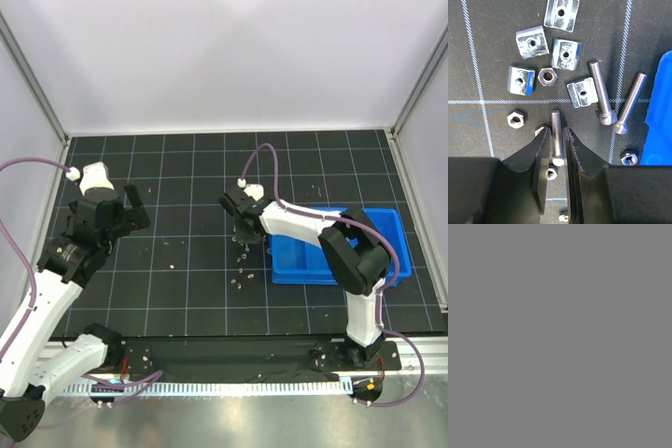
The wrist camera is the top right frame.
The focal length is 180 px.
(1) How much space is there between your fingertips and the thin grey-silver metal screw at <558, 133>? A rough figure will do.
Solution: 4 millimeters
